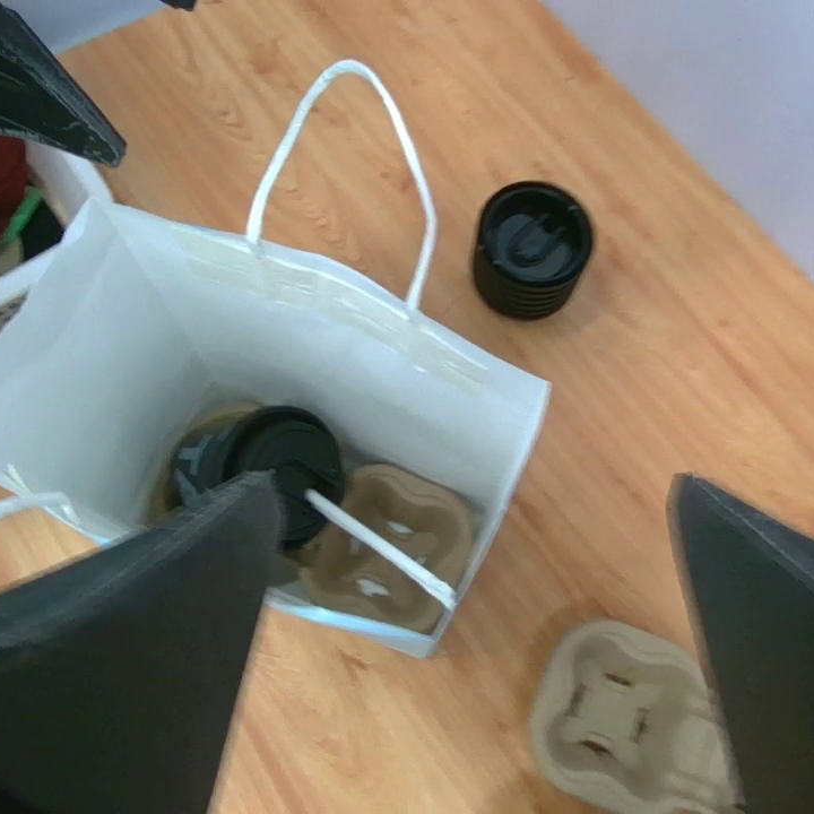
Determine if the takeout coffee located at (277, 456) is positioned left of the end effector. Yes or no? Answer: yes
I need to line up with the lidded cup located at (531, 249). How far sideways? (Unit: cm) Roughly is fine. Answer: 4 cm right
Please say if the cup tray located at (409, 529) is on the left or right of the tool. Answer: left
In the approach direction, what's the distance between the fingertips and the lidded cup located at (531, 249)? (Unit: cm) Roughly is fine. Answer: 37 cm
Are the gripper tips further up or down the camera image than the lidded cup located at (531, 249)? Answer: down
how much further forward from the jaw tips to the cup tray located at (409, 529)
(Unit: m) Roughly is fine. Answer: 0.19 m
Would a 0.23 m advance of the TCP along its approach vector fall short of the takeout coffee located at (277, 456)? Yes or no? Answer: no
